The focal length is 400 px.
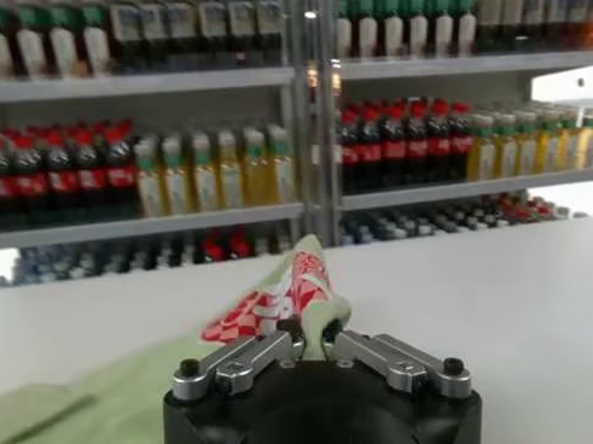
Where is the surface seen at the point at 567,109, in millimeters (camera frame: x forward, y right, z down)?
(1276, 850, -354)

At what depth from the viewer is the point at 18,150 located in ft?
3.156

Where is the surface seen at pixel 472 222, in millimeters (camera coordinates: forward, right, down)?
(1328, 580, 2)

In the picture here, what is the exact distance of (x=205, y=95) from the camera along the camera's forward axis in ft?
4.355

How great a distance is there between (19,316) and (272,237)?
2.992 feet

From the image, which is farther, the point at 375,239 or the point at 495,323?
the point at 375,239

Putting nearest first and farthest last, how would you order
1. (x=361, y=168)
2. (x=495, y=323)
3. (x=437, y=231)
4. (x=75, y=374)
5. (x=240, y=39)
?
1. (x=75, y=374)
2. (x=495, y=323)
3. (x=240, y=39)
4. (x=361, y=168)
5. (x=437, y=231)

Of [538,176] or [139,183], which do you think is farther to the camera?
[538,176]

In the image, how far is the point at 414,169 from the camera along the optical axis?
119.1 cm

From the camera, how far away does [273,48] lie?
1.063 meters

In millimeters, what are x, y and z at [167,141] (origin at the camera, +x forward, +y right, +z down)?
(1062, -347, -215)

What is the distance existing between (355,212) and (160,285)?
994 mm

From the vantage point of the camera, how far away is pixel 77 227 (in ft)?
3.299

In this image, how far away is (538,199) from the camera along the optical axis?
1.500 metres

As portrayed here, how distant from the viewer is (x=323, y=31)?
91.3 cm

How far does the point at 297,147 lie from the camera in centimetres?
109.1

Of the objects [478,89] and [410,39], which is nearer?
[410,39]

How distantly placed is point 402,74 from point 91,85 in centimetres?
81.4

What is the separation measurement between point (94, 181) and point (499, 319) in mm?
963

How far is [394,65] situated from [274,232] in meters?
0.622

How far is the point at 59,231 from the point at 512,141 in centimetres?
131.0

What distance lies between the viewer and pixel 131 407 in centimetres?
30.4

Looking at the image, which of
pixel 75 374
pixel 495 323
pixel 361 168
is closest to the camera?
pixel 75 374
